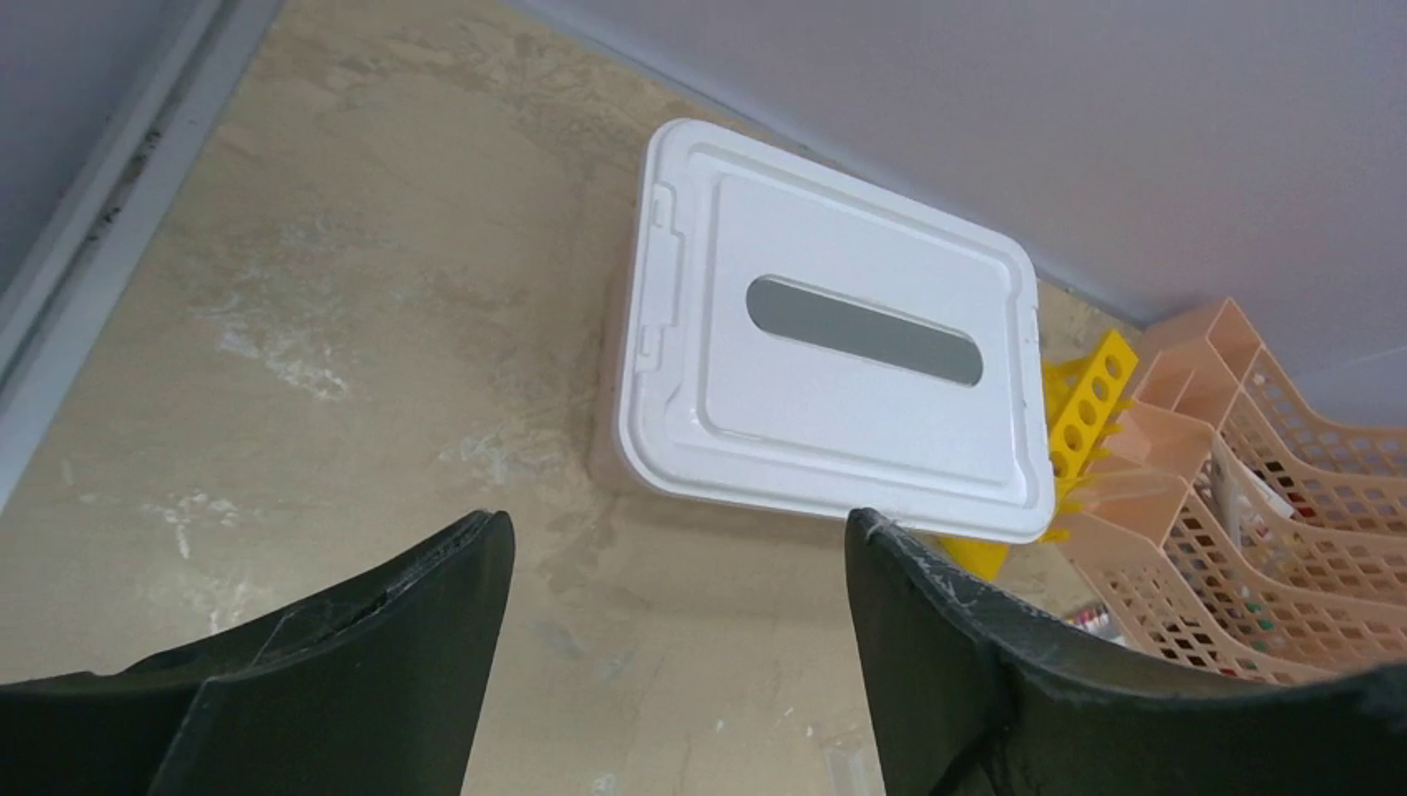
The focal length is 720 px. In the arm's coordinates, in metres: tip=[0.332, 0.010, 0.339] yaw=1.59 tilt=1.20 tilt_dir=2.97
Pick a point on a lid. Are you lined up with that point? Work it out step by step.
Lid: pixel (833, 373)
Where the gripper would land if lowered vertically: (464, 606)
Error right in the image ≈ 0.162 m
Error up in the image ≈ 0.120 m
Image right, in the arm's axes = (cos(yaw), sin(yaw)) = (cos(1.59), sin(1.59)) = (-0.019, 1.000)
Image up, in the arm's axes = (-sin(yaw), cos(yaw)) = (-1.000, -0.019)
Move = error right × image right + error up × image up = 0.162 × (-0.019, 1.000) + 0.120 × (-1.000, -0.019) = (-0.123, 0.160) m
Target = tip + move = (0.332, 0.010) + (-0.123, 0.160) = (0.209, 0.170) m
Distance to move = √((-0.123)² + 0.160²) = 0.202 m
Lined up (within 0.02 m)? 0.202 ≥ 0.02, so no
